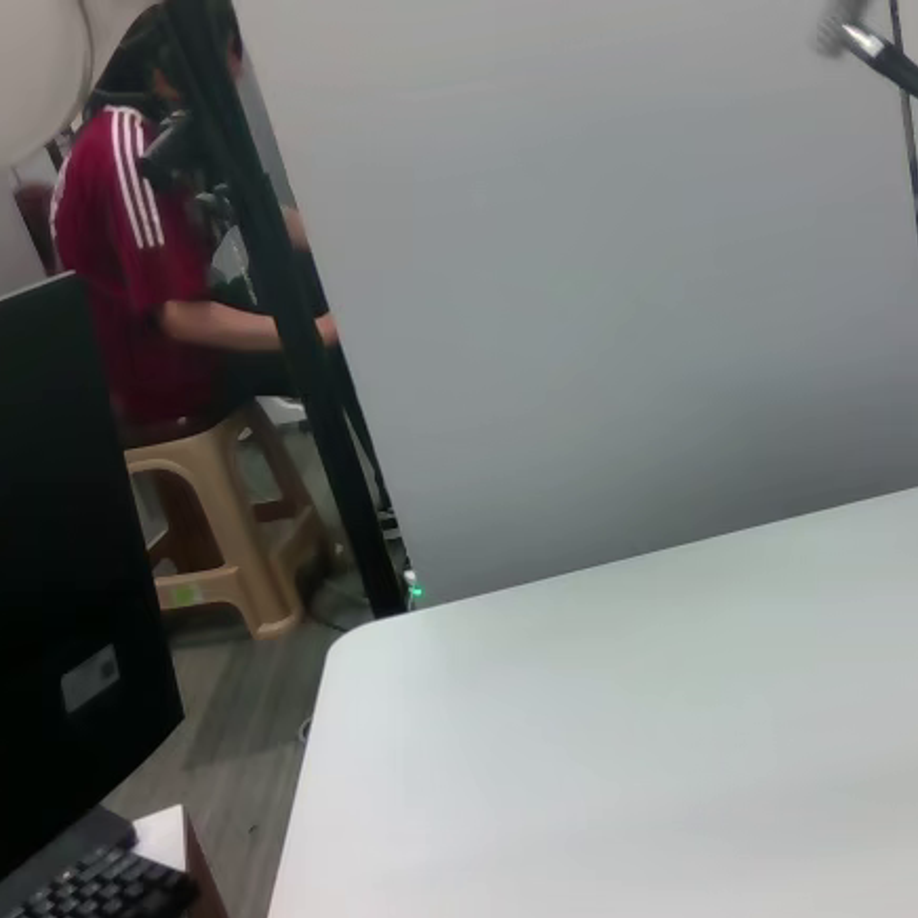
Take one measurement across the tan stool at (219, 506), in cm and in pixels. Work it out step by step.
True size ~ 41.5 cm
Edge pixels: (192, 434), (268, 637)
Size in pixels = sqrt((268 - 192)**2 + (637 - 434)**2) = 217 px
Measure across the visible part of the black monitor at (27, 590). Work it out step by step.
True size ~ 37.0 cm
Edge pixels: (27, 289), (27, 860)
Size in pixels = 860 - 289 = 571 px
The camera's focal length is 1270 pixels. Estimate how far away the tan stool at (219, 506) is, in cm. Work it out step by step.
Distance = focal length * true size / size in pixels = 1270 * 41.5 / 217 = 242.9 cm
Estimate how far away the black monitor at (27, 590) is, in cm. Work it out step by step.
Distance = focal length * true size / size in pixels = 1270 * 37.0 / 571 = 82.3 cm
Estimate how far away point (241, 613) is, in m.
2.575
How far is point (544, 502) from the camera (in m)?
0.876
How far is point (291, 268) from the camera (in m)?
1.161
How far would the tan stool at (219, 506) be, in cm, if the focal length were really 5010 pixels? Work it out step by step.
Distance = focal length * true size / size in pixels = 5010 * 41.5 / 217 = 958.1 cm
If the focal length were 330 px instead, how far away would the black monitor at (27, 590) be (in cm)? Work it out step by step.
Distance = focal length * true size / size in pixels = 330 * 37.0 / 571 = 21.4 cm
